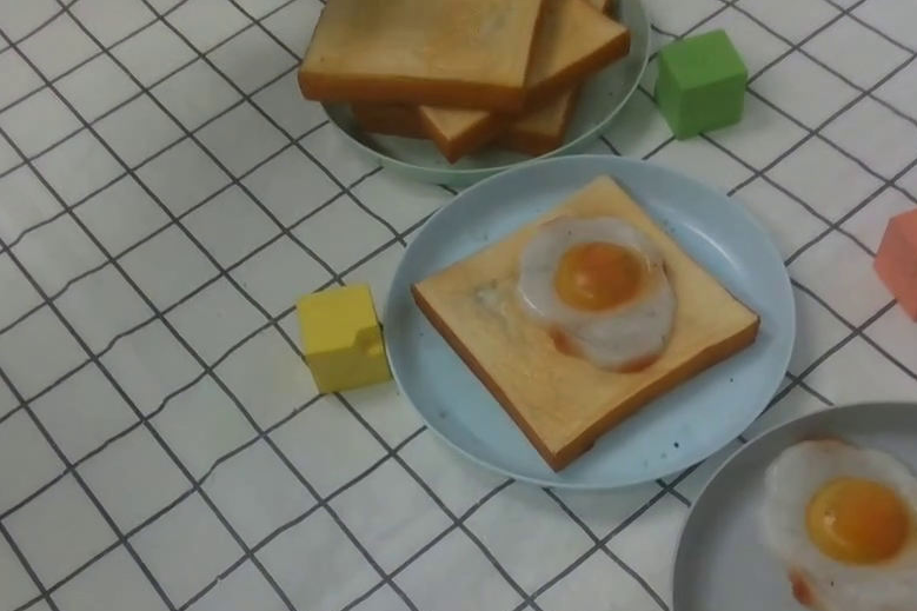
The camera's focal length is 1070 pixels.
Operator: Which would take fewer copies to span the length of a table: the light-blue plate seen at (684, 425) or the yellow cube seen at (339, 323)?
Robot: the light-blue plate
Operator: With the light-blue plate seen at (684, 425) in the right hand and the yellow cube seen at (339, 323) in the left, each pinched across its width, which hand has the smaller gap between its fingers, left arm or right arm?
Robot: left arm
